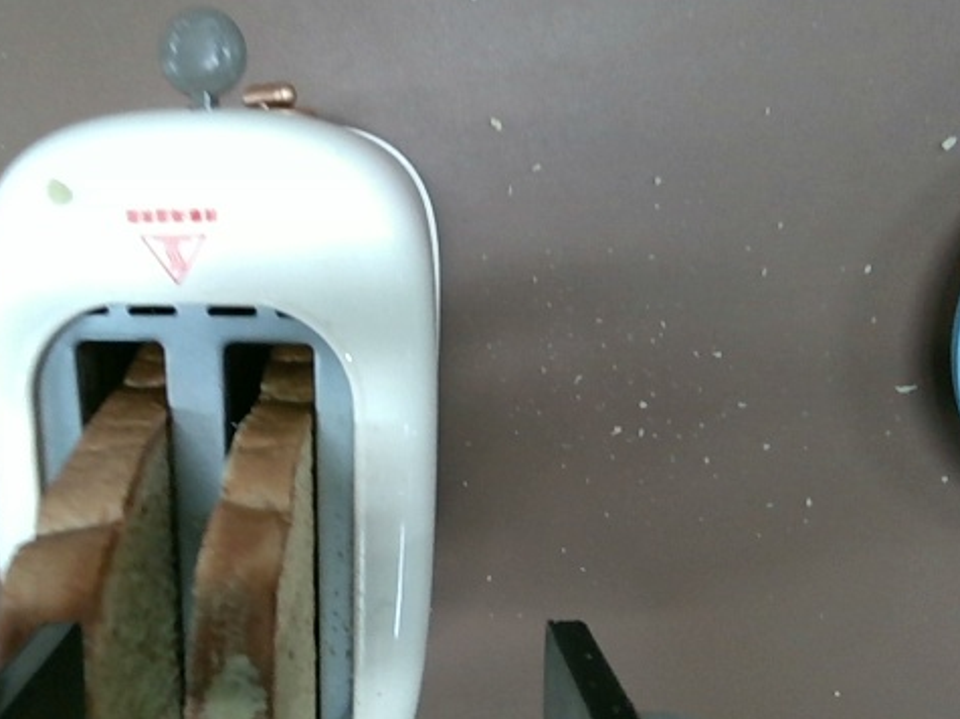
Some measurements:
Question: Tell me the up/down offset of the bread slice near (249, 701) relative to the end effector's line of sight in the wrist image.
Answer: Down by 0.01 m.

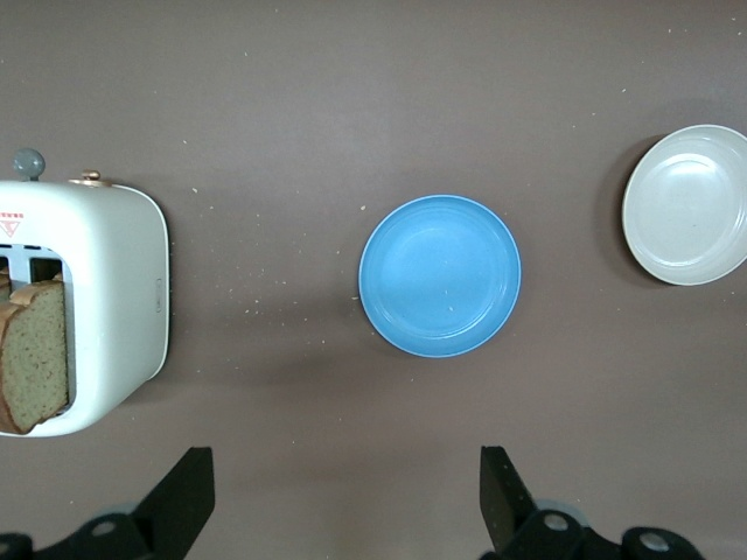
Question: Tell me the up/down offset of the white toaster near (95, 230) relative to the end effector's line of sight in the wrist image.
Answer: Up by 0.09 m.

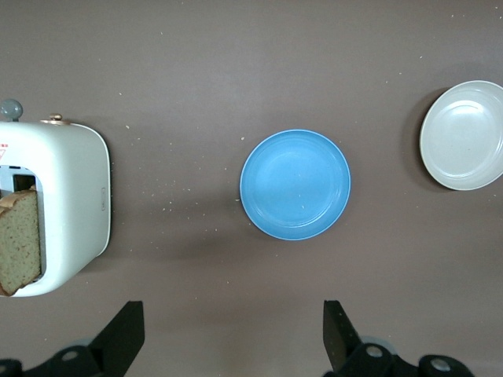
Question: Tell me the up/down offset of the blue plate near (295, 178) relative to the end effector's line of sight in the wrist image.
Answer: Up by 0.05 m.

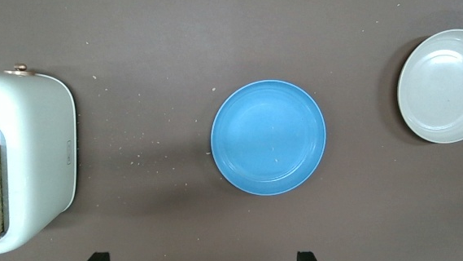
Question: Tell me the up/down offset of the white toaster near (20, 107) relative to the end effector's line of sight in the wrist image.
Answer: Up by 0.08 m.

